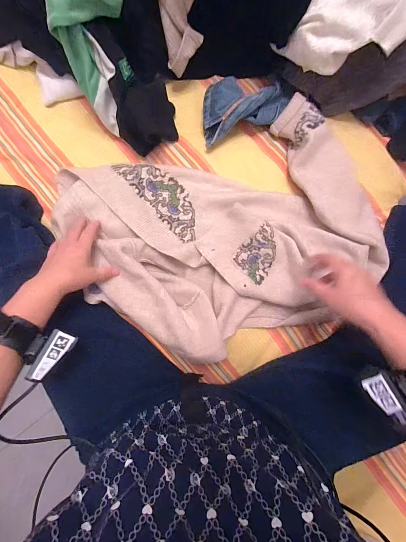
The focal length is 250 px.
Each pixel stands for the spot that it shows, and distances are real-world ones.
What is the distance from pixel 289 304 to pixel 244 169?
28.7 cm

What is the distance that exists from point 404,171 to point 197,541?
0.70 metres

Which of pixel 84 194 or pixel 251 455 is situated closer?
pixel 251 455

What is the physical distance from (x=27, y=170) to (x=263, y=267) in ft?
1.71

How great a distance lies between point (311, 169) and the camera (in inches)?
19.34

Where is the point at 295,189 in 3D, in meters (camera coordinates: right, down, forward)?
(0.187, -0.164, 0.501)

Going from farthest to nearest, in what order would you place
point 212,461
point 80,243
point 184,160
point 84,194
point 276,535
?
point 184,160
point 84,194
point 80,243
point 212,461
point 276,535

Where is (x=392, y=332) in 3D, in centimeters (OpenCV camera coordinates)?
(21.8, 7.1, 28.6)

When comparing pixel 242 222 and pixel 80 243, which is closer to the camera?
pixel 80 243

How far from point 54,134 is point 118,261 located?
1.090 ft

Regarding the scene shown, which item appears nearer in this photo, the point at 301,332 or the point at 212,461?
the point at 212,461

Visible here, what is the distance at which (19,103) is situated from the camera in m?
0.52

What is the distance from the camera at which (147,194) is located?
19.45 inches

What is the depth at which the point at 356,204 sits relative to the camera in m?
0.47

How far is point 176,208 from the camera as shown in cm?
49.1

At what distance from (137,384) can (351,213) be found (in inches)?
20.21

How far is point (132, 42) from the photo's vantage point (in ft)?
1.46

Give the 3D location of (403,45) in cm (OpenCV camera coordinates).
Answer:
(33.7, -37.8, 41.6)

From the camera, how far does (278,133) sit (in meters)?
0.51

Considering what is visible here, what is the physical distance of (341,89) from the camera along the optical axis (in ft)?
1.60

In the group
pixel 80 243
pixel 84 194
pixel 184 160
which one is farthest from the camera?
pixel 184 160

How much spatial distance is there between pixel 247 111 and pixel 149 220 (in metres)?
0.28

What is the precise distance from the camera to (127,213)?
1.524 ft
